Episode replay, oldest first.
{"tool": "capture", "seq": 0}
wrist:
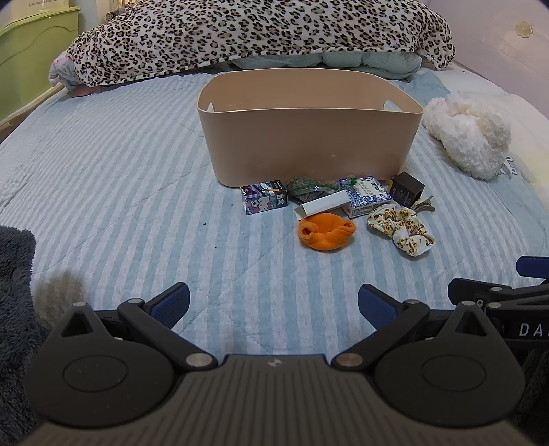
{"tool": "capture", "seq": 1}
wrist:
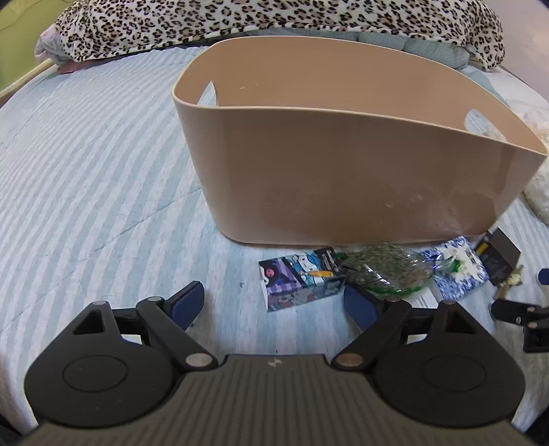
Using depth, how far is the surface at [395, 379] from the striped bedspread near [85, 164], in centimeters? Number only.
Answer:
33.3
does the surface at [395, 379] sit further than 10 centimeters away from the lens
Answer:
nope
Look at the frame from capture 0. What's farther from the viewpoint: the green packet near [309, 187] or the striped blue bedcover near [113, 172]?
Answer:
striped blue bedcover
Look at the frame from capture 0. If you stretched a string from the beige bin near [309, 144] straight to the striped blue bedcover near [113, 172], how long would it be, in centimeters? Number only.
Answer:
31.6
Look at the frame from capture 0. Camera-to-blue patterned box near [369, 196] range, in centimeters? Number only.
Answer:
29.4
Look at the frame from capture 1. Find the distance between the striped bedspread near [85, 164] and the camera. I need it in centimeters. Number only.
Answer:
23.7
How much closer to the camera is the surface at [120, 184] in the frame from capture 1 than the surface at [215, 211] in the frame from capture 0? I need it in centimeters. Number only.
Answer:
8.2
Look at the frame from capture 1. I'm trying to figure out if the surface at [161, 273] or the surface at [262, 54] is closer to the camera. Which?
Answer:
surface at [161, 273]
